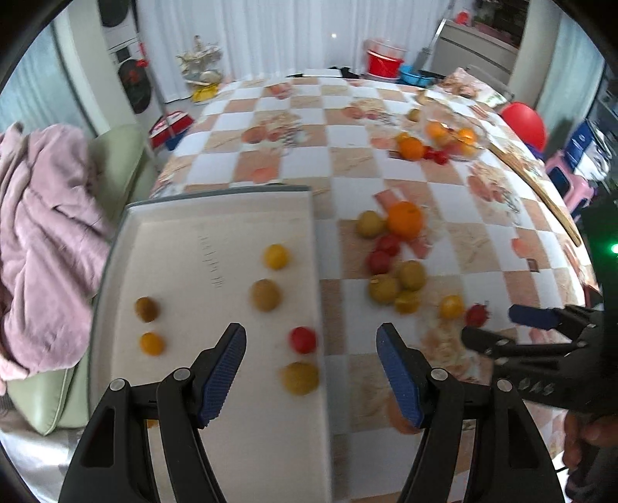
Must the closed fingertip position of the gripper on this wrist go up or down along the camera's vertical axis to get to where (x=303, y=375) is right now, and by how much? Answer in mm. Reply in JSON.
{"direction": "down", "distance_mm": 42}

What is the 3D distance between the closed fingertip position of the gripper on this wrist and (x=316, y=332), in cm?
4.7

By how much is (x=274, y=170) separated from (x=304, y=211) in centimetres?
8.4

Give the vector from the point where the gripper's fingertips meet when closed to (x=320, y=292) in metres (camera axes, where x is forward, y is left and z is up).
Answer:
(0.075, -0.008, 0.010)

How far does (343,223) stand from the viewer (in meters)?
0.24

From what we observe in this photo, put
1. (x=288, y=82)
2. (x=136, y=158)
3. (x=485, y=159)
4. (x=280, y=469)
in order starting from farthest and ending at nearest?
1. (x=136, y=158)
2. (x=288, y=82)
3. (x=485, y=159)
4. (x=280, y=469)

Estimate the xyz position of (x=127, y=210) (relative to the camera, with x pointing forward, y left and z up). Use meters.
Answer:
(0.204, 0.206, 0.060)

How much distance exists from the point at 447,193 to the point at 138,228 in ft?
1.27

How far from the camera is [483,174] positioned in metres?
0.29

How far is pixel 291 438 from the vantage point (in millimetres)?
145

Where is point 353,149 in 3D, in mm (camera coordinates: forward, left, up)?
(300, -59, 158)

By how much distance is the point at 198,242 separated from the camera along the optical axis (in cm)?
22.2

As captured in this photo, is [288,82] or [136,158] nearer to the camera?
[288,82]

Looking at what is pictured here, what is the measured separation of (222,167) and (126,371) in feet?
0.88

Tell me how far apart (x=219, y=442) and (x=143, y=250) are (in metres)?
0.21

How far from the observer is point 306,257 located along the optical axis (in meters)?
0.22

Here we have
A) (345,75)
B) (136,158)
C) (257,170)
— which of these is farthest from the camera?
(345,75)

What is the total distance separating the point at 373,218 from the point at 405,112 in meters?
0.32

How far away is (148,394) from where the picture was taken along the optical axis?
0.06 meters

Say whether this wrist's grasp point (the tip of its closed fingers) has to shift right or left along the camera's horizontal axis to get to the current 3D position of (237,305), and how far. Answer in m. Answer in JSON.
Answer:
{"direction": "left", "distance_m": 0.062}

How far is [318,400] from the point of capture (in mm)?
161

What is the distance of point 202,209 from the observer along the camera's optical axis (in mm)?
228

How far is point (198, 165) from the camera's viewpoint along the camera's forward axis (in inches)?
11.29

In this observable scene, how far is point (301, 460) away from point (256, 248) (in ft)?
0.62

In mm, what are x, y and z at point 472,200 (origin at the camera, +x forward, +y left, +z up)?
(259, -217, 86)

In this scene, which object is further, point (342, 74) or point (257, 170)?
point (342, 74)
